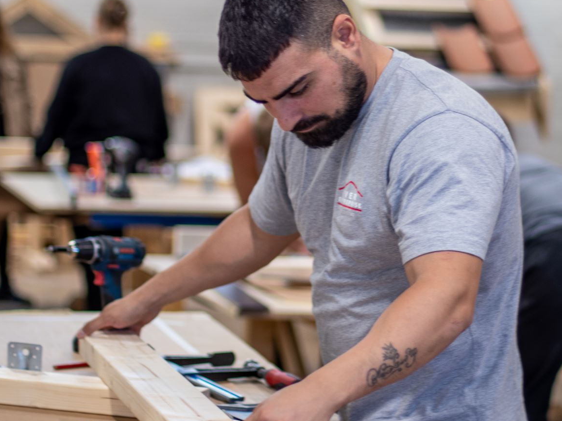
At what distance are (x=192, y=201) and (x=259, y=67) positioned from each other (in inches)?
122

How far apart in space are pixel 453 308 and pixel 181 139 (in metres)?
8.14

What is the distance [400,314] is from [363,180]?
28 centimetres

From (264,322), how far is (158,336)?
102 centimetres

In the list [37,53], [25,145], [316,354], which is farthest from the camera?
[37,53]

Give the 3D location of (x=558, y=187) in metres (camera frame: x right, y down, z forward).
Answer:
(0.86, -0.07, 2.78)

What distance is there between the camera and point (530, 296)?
266cm

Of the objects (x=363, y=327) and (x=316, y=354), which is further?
(x=316, y=354)

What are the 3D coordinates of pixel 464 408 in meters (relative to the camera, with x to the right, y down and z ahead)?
(0.31, 0.33, 1.51)

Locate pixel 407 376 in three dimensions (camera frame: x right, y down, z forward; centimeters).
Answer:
(20, 27, 147)

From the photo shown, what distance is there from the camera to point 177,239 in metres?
3.69

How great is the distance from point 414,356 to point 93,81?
12.6 ft

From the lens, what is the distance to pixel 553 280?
2.61 m

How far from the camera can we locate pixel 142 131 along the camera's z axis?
201 inches

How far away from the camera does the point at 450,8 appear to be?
533cm

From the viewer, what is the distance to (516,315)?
5.10ft

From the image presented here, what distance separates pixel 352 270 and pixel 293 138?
30 centimetres

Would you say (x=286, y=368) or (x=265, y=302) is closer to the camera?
(x=265, y=302)

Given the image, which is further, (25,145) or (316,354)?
(25,145)

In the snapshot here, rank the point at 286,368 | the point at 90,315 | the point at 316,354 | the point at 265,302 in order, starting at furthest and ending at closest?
1. the point at 316,354
2. the point at 286,368
3. the point at 265,302
4. the point at 90,315

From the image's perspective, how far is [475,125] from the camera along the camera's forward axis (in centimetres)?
142

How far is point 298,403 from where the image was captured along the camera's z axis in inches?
48.9

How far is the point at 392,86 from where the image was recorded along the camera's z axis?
1.54 m
